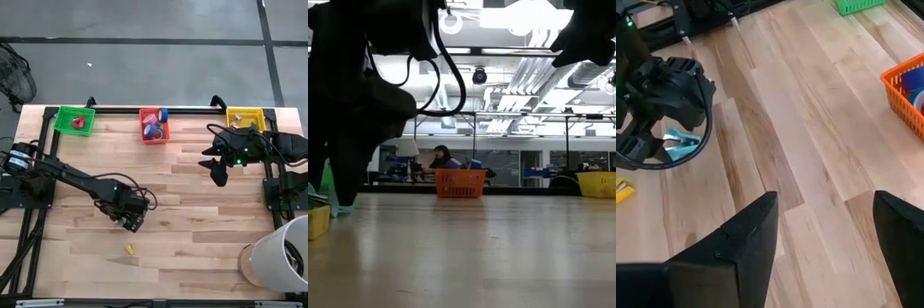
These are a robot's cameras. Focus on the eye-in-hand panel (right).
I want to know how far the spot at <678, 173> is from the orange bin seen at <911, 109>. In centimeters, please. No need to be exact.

34 cm.

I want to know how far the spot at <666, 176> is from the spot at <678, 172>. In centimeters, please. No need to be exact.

2 cm.

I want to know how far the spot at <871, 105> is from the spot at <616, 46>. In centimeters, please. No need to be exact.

32 cm.

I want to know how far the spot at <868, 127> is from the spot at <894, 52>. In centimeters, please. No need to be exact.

16 cm.

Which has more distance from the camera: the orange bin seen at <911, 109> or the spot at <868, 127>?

The spot at <868, 127>.

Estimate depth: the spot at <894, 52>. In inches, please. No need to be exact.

17 in.

